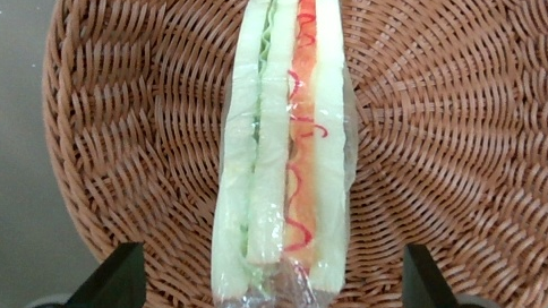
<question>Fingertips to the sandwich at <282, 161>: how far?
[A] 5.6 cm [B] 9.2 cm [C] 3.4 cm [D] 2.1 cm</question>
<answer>C</answer>
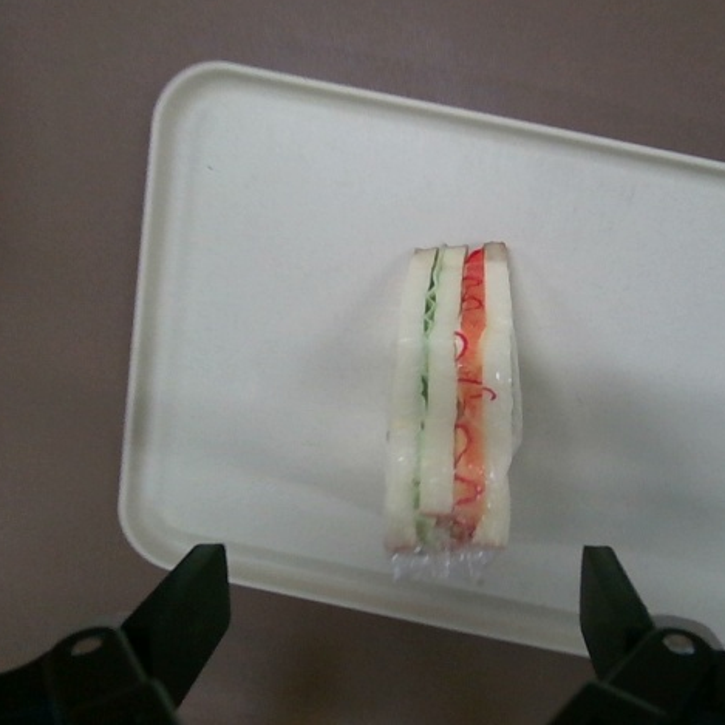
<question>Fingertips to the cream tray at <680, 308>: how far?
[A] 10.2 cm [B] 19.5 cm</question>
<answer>B</answer>
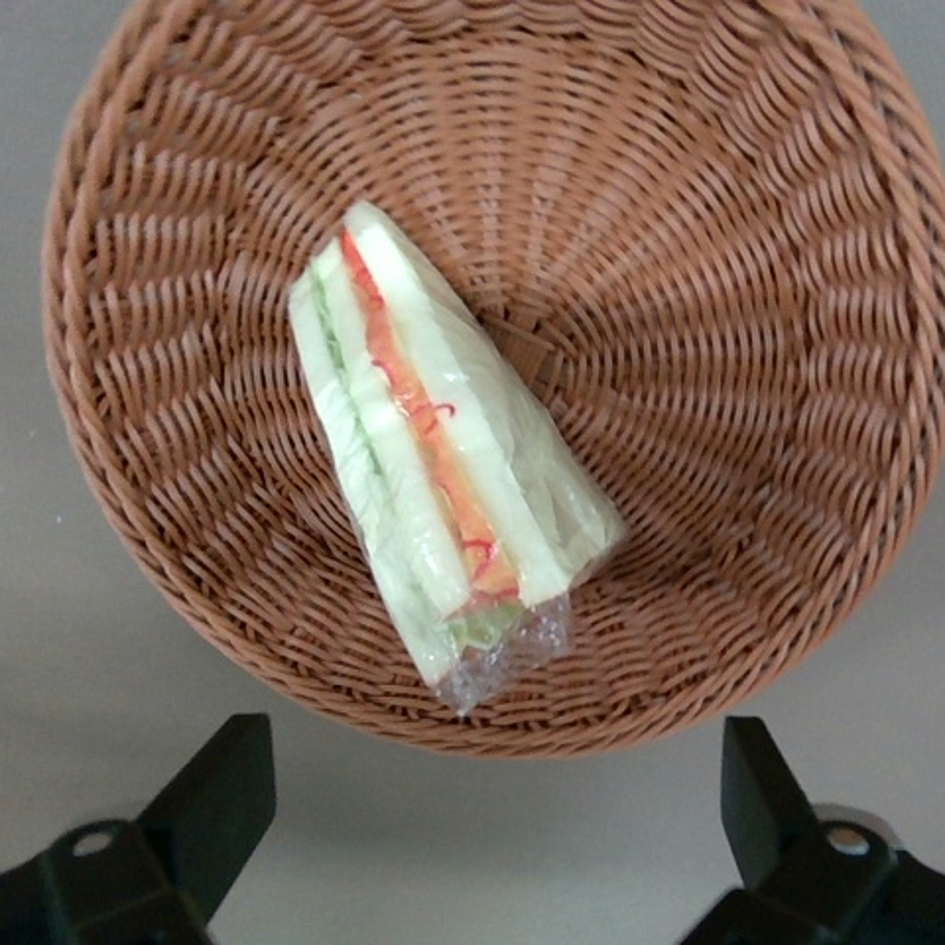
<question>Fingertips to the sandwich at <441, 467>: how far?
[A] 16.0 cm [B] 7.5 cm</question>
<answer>B</answer>
